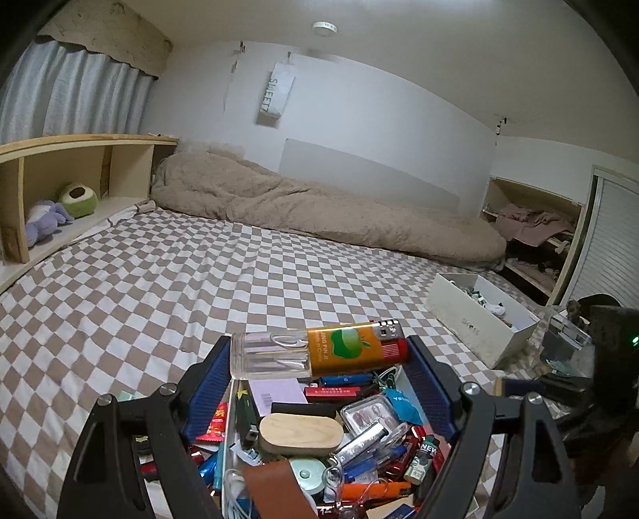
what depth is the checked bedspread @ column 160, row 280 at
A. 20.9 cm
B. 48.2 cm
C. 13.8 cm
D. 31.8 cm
B. 48.2 cm
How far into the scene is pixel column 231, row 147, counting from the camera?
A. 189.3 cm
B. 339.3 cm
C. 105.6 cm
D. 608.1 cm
C. 105.6 cm
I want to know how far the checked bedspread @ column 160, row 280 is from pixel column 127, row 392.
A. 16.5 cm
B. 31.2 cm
B. 31.2 cm
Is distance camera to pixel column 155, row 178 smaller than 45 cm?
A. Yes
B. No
B. No
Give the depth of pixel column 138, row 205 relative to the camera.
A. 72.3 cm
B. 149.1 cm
A. 72.3 cm
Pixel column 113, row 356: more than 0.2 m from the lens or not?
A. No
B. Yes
B. Yes
